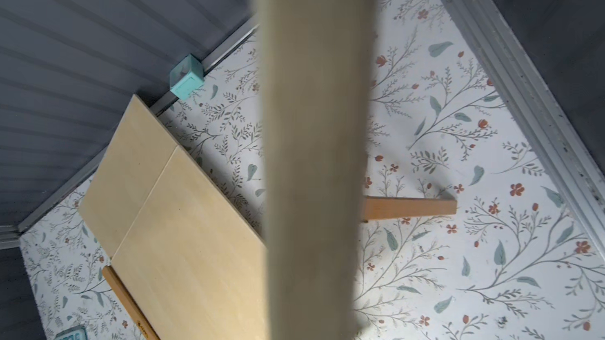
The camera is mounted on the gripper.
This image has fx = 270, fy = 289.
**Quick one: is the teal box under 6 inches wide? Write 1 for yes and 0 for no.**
1

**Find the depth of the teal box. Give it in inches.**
19.9

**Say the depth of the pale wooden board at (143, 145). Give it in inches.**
20.6

